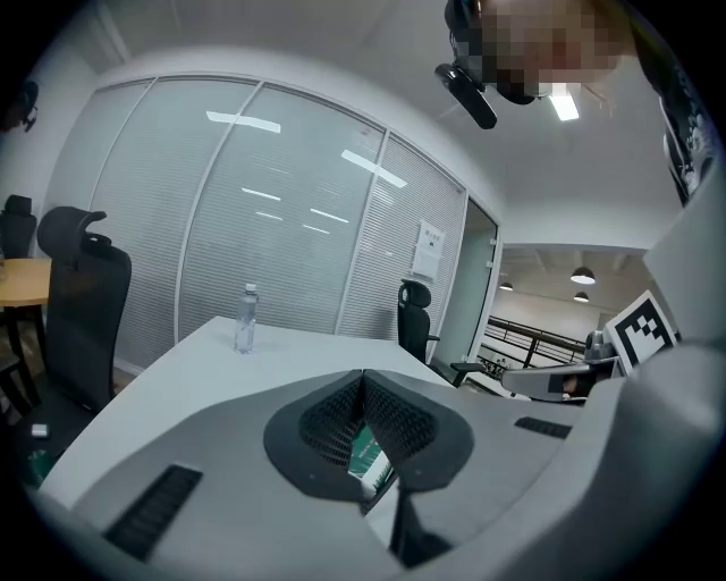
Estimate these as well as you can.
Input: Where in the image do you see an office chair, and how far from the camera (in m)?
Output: (413, 321), 1.02 m
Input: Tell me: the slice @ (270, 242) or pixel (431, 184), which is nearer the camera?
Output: no slice in view
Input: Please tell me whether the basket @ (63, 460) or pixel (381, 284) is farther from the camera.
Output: not visible
